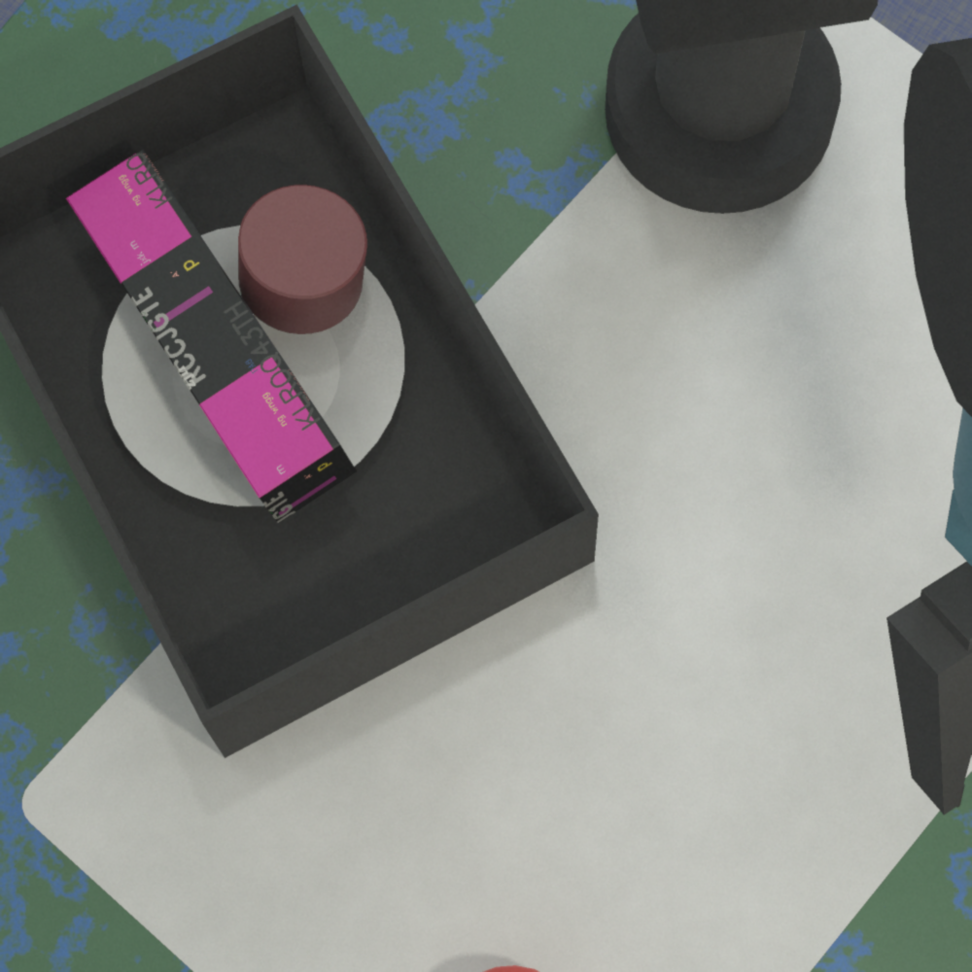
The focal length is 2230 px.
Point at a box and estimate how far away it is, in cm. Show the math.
Position in the image: (212, 337)
Edges: (171, 361), (249, 310)
Apparent span = sqrt((249 - 171)**2 + (361 - 310)**2) = 93 px
Actual span ~ 4.4 cm
Depth = focal length * actual span / apparent span = 2230 * 4.4 / 93 = 105.5 cm
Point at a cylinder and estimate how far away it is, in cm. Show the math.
Position in the image: (301, 259)
Edges: (302, 185), (302, 333)
Apparent span = 333 - 185 = 148 px
Actual span ~ 7.1 cm
Depth = focal length * actual span / apparent span = 2230 * 7.1 / 148 = 107.0 cm
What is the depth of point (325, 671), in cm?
100.7
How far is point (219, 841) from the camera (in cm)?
104.0
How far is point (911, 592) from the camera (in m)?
1.071
